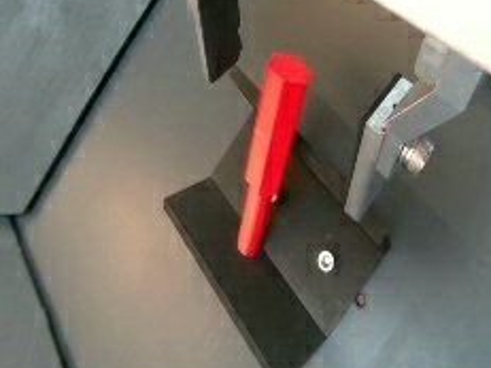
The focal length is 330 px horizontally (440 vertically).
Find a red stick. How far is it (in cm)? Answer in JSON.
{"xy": [285, 81], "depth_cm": 15.0}
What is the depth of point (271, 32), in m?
0.260
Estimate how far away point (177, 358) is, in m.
0.244
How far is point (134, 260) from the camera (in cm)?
27.4
